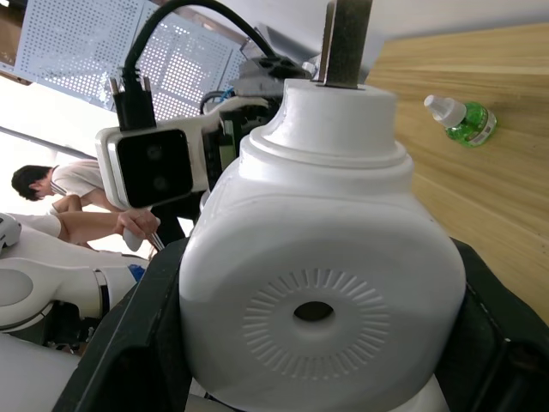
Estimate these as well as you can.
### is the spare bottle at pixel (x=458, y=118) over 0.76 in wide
yes

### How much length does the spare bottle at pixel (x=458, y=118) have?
3.1 in

